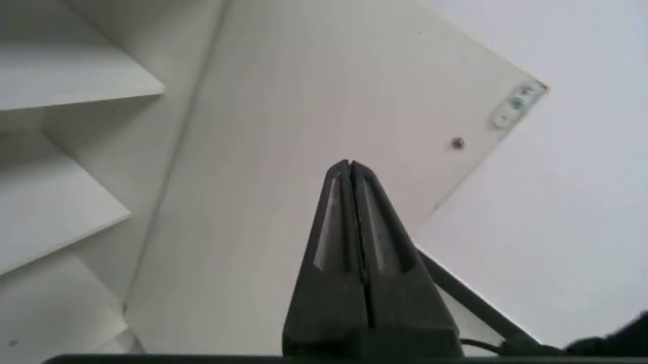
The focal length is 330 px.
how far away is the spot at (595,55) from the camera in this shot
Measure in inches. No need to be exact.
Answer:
approx. 16 inches
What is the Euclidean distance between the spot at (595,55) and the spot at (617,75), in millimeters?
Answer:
approx. 39 millimeters
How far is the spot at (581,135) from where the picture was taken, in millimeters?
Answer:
approx. 434 millimeters
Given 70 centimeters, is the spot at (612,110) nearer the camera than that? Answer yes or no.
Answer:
yes
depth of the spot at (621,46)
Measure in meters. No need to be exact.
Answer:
approx. 0.40 meters
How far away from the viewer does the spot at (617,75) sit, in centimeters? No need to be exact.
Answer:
approx. 41 centimeters
